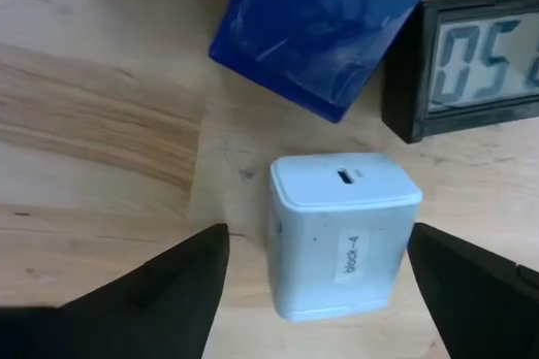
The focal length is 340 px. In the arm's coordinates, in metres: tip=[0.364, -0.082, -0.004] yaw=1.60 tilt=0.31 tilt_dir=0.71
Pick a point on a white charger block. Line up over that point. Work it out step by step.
White charger block: pixel (346, 195)
Where the gripper would land: (321, 234)
Offset right in the image ≈ 0.001 m
Offset up in the image ≈ 0.027 m
Image right, in the arm's axes = (cos(yaw), sin(yaw)) = (cos(1.60), sin(1.60)) = (-0.029, 1.000)
Image up, in the arm's axes = (-sin(yaw), cos(yaw)) = (-1.000, -0.029)
Move = offset right × image right + offset up × image up = 0.001 × (-0.029, 1.000) + 0.027 × (-1.000, -0.029) = (-0.027, 0.000) m
Goal = tip + move = (0.364, -0.082) + (-0.027, 0.000) = (0.337, -0.082) m
Distance to move = √((-0.027)² + 0.000²) = 0.027 m
Lined up before moving (within 0.02 m)? 0.027 ≥ 0.02, so no
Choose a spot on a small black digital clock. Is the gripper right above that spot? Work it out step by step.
Small black digital clock: pixel (502, 56)
Where the gripper would land: (321, 234)
Offset right in the image ≈ 0.042 m
Offset up in the image ≈ 0.056 m
Image right, in the arm's axes = (cos(yaw), sin(yaw)) = (cos(1.60), sin(1.60)) = (-0.029, 1.000)
Image up, in the arm's axes = (-sin(yaw), cos(yaw)) = (-1.000, -0.029)
Move = offset right × image right + offset up × image up = 0.042 × (-0.029, 1.000) + 0.056 × (-1.000, -0.029) = (-0.057, 0.040) m
Goal = tip + move = (0.364, -0.082) + (-0.057, 0.040) = (0.307, -0.042) m
Distance to move = √((-0.057)² + 0.040²) = 0.070 m
Lined up (within 0.02 m)? 0.070 ≥ 0.02, so no
